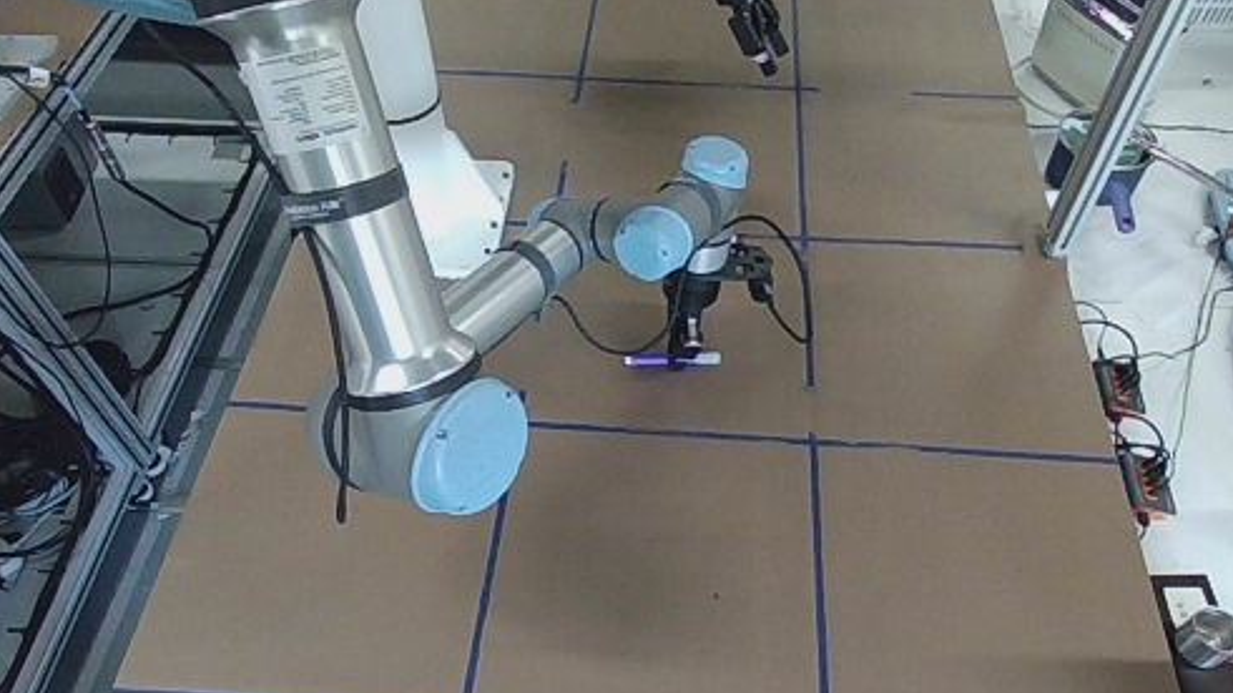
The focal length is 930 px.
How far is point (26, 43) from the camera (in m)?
1.80
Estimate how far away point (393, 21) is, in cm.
116.7
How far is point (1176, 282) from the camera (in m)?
1.56
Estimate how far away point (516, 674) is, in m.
1.05
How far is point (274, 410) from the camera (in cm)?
127.7
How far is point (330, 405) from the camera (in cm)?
80.7
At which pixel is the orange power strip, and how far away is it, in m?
(1121, 385), 1.379 m
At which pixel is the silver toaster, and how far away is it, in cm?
(1088, 18), 174.4 cm
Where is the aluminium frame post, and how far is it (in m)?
(1163, 41), 1.135 m
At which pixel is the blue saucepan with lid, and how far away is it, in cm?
(1141, 146), 163.2 cm
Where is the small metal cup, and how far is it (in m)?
(1211, 639), 1.089 m
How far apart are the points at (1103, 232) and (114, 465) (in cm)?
207.1
